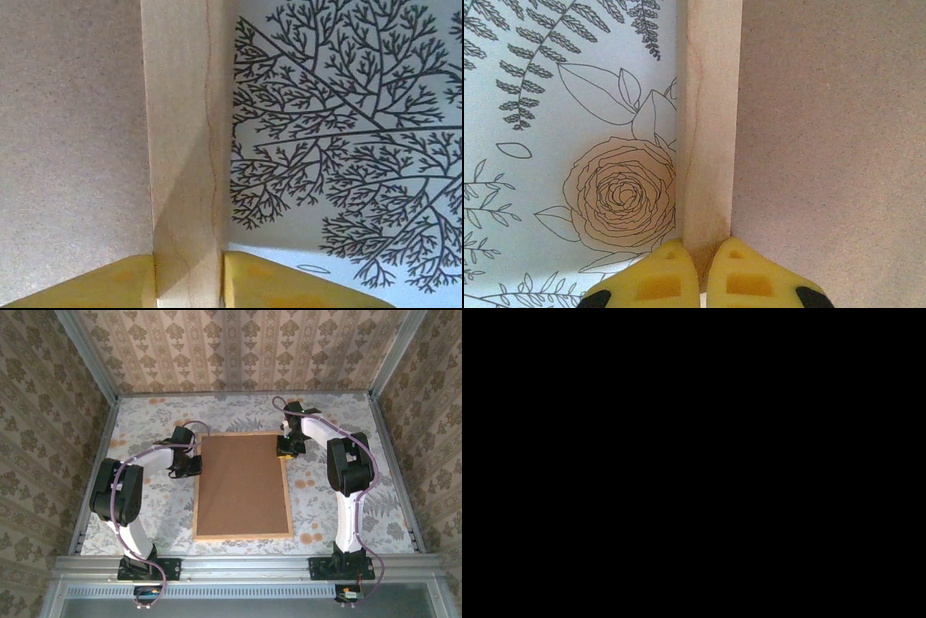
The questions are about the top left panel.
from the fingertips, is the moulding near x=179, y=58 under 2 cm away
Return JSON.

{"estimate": false}

